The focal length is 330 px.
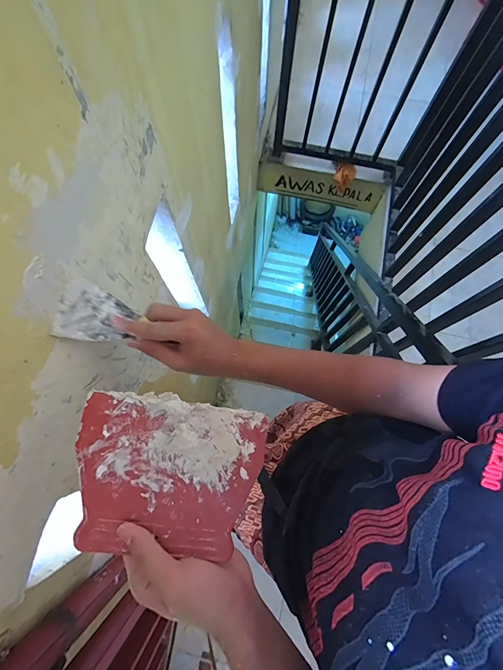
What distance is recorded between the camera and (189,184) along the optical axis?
0.635m

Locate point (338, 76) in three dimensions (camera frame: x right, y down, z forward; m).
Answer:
(0.369, -1.097, 1.390)

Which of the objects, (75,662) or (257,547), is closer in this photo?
(75,662)

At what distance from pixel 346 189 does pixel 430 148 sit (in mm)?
364

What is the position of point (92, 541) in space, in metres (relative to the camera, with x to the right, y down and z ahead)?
(-0.136, 0.176, 0.280)

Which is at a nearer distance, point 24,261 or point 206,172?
point 24,261

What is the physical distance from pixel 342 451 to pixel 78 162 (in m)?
0.427

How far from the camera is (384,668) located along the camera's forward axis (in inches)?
8.02

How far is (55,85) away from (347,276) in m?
1.615

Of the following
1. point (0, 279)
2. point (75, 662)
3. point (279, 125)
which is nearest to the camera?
point (0, 279)

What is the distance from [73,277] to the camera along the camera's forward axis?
337 mm

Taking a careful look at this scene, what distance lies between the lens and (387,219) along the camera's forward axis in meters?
1.383

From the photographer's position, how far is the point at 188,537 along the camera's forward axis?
0.288 meters

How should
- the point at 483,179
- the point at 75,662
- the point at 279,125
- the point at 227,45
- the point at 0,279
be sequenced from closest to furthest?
the point at 0,279 → the point at 75,662 → the point at 227,45 → the point at 483,179 → the point at 279,125

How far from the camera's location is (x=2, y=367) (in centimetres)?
27.2

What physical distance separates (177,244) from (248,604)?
0.594 metres

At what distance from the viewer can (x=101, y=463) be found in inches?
11.65

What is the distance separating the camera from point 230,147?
96.5 cm

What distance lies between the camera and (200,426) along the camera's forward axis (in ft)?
1.031

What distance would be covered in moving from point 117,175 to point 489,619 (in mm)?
493

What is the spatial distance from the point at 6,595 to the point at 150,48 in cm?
64.1

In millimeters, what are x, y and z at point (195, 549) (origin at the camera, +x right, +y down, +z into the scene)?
(-49, 188, 287)

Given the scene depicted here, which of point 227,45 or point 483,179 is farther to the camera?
point 483,179
